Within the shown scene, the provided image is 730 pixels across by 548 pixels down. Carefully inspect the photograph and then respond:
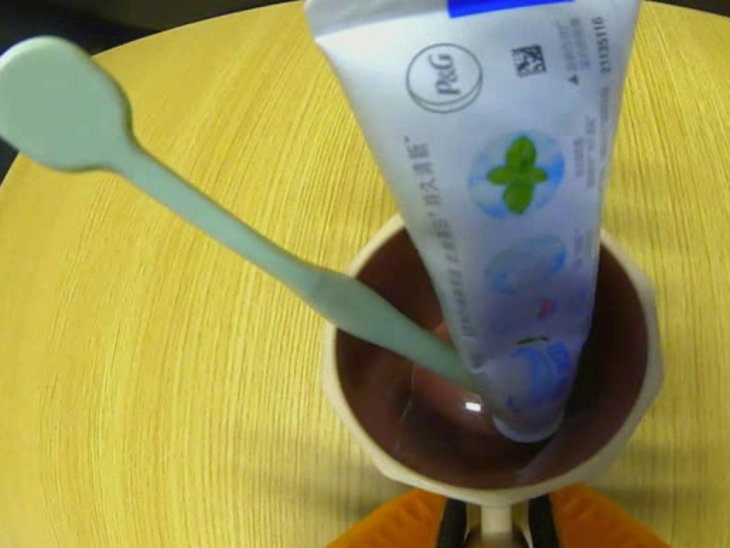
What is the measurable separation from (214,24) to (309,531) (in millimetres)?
541

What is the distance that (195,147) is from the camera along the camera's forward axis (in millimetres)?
357

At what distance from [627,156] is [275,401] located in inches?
10.69

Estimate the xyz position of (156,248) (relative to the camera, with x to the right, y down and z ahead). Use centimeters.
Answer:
(-16.4, -2.3, 32.4)

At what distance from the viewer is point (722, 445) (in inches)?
6.26

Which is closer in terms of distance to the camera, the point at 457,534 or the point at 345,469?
the point at 457,534

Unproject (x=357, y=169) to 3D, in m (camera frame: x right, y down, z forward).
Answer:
(-0.008, -0.080, 0.303)

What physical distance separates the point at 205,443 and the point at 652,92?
408 millimetres

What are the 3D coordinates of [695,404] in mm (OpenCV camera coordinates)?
(161, 75, 172)

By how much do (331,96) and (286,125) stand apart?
43 mm

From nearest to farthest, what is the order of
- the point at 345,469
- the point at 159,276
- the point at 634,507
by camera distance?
the point at 634,507 < the point at 345,469 < the point at 159,276

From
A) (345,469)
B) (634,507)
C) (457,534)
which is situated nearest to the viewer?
(457,534)

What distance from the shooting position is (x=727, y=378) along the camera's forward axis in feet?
0.564

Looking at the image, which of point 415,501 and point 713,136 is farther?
point 713,136

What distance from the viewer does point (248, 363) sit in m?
0.269

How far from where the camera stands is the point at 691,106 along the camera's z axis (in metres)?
0.247

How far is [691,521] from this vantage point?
0.496ft

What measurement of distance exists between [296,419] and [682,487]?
0.215m

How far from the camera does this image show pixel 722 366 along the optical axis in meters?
0.176

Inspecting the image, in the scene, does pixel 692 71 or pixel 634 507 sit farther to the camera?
pixel 692 71

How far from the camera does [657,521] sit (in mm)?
158

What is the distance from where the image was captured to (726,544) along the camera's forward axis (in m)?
0.138

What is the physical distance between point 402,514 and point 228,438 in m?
0.175
